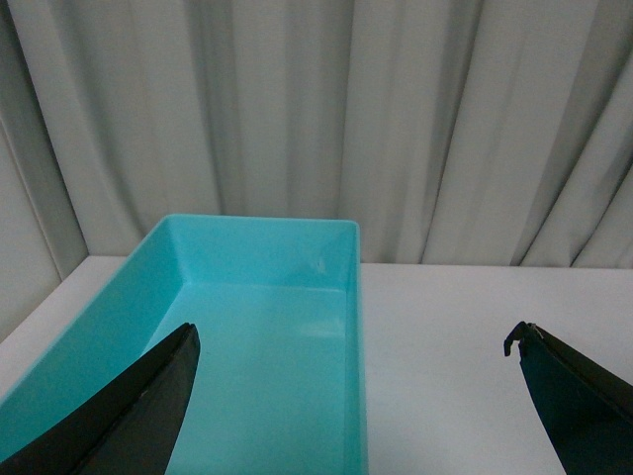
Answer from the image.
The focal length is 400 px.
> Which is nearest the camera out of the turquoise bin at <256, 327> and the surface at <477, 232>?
the turquoise bin at <256, 327>
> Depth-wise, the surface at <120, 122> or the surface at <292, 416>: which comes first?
the surface at <292, 416>
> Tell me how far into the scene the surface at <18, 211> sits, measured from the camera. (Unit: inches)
18.3 in
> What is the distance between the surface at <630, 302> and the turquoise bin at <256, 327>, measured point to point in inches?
19.2 in
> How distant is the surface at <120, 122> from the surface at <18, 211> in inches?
6.3 in
